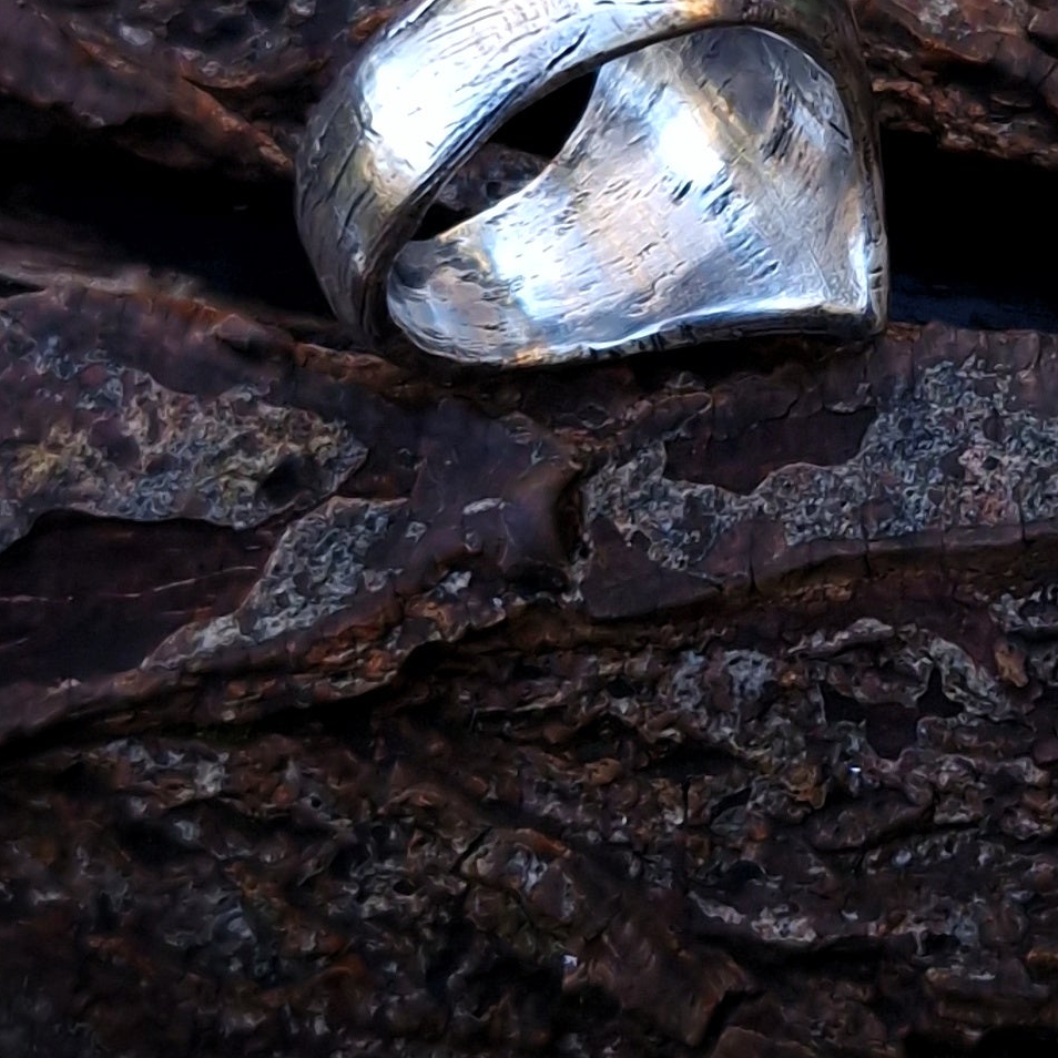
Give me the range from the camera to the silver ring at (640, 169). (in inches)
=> 5.2 in
